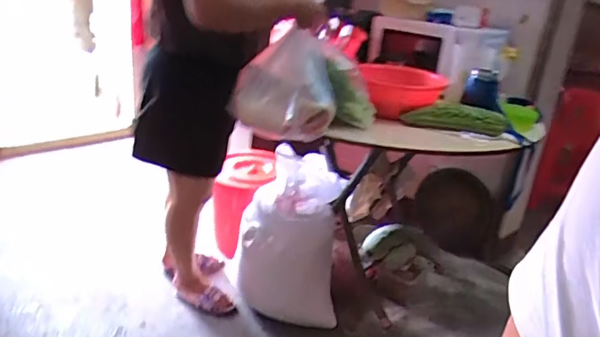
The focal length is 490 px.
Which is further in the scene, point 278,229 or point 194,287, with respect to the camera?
point 194,287

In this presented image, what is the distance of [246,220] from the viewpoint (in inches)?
64.04

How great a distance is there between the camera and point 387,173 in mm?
1849

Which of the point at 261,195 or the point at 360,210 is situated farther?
the point at 360,210

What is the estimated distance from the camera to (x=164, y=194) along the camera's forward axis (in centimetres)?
252.9

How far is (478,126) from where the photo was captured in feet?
4.332

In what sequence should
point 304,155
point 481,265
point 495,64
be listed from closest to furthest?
point 495,64
point 304,155
point 481,265

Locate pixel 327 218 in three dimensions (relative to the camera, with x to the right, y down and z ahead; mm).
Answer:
(90, 165, 1609)

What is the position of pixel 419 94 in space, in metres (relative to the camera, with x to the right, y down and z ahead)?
(0.327, -0.203, 1.351)

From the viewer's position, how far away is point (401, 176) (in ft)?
6.255

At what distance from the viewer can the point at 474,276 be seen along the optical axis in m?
1.946

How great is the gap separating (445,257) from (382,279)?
387mm

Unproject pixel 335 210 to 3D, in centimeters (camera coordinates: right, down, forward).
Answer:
(12.5, 14.7, 173.6)

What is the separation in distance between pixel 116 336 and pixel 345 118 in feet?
3.350

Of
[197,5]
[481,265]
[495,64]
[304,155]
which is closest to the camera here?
[197,5]

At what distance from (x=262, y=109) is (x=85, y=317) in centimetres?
101.1

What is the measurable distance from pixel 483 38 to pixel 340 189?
643mm

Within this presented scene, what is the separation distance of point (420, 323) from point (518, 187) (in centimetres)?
57.8

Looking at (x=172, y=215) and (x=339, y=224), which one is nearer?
(x=172, y=215)

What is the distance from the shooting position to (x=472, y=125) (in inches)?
51.74

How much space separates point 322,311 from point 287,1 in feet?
3.236

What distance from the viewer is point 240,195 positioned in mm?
1831

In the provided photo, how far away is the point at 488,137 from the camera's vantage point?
1312mm
